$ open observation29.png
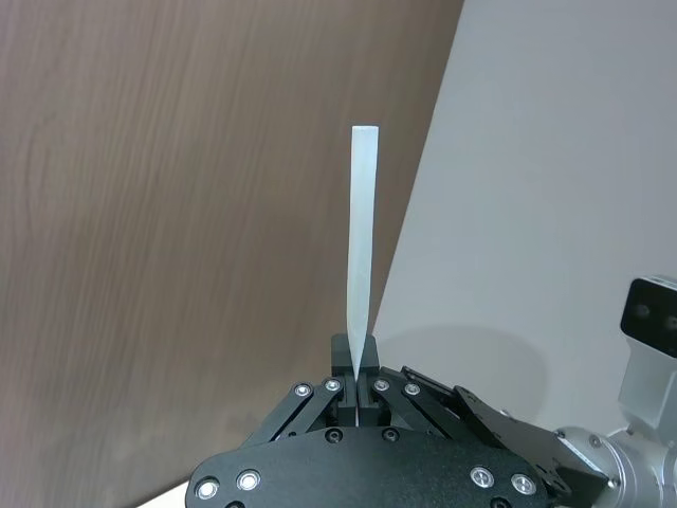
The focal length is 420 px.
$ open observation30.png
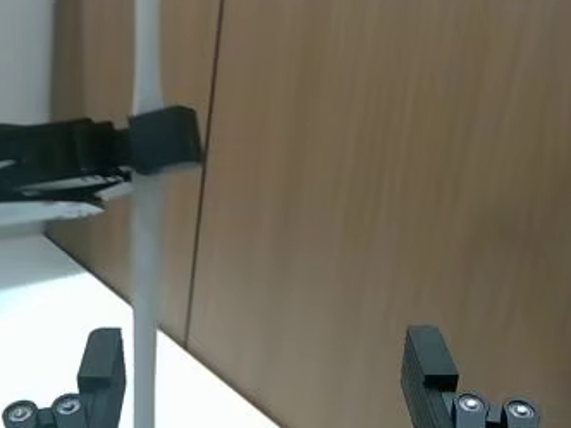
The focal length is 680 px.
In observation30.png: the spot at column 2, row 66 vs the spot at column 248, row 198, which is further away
spot at column 2, row 66
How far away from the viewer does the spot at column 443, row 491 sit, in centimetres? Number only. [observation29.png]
12.3
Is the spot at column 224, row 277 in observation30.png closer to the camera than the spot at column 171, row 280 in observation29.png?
No.
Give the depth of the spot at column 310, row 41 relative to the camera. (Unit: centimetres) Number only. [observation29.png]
48.3
